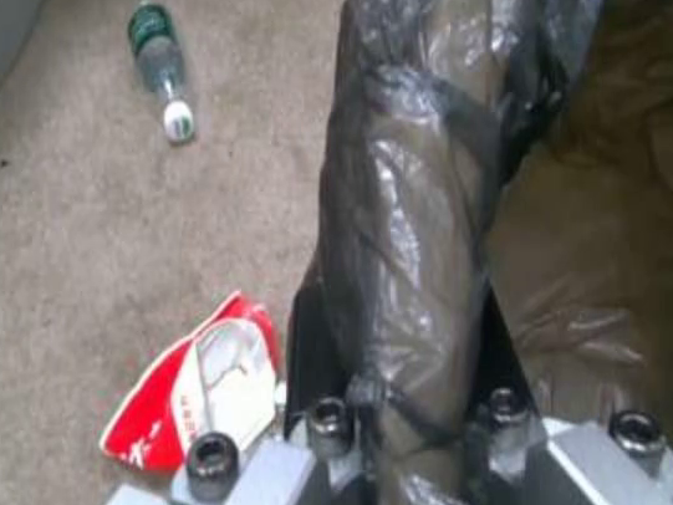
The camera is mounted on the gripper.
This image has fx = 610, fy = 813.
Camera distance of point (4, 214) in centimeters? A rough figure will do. It's roughly 66 cm from the lens.
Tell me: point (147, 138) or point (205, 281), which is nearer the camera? Point (205, 281) is the nearer one.
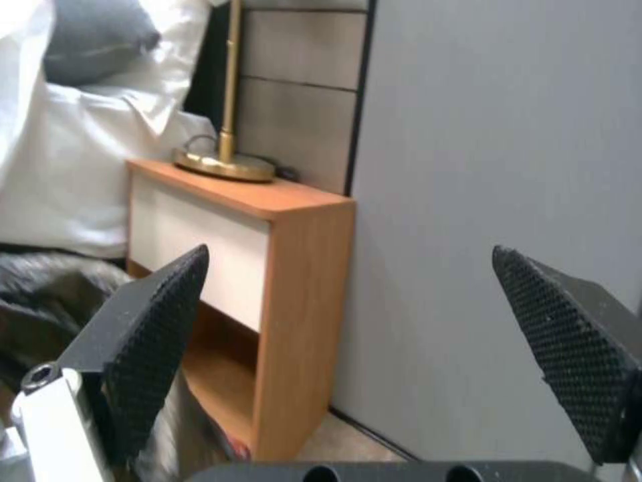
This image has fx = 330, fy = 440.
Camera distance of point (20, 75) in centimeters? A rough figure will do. It's roughly 43 cm from the lens.
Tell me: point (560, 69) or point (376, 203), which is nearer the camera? Point (560, 69) is the nearer one.
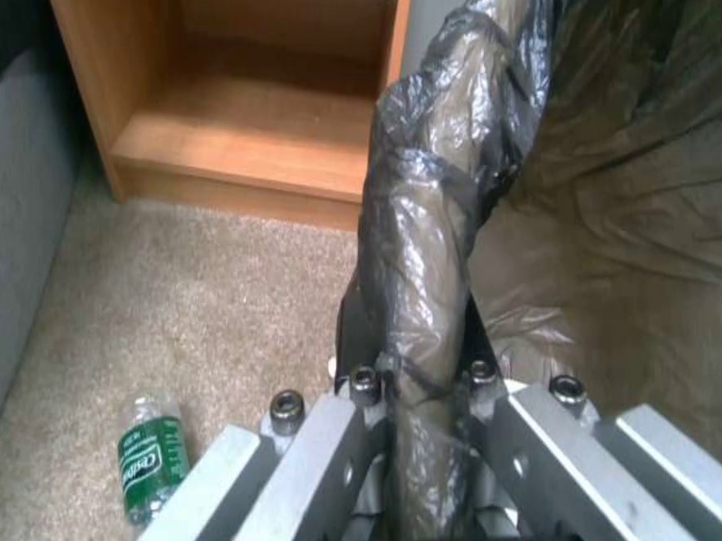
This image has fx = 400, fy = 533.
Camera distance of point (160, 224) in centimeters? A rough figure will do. It's roughly 62 cm from the lens.
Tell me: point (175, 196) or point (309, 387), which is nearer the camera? Point (309, 387) is the nearer one.
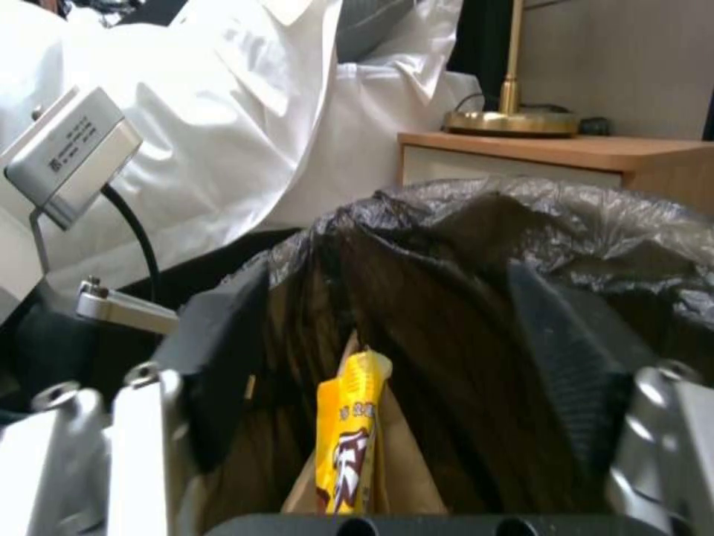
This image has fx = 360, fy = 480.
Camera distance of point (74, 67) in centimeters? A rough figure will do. It's roughly 38 cm from the lens.
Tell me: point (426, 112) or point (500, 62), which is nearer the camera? Point (426, 112) is the nearer one.
